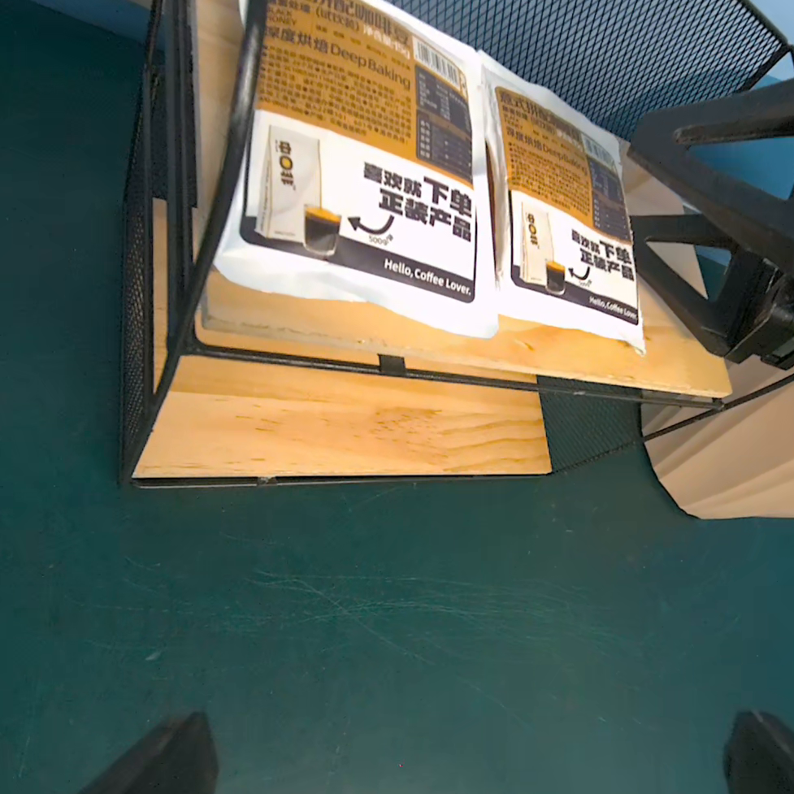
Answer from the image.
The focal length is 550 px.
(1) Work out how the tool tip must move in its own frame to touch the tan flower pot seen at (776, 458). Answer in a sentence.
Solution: Move the gripper 22.7 centimeters to the right, 14.0 centimeters down and 28.1 centimeters forward.
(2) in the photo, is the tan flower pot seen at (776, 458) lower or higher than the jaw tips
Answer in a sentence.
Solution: In the photo, the tan flower pot seen at (776, 458) appears higher than the jaw tips.
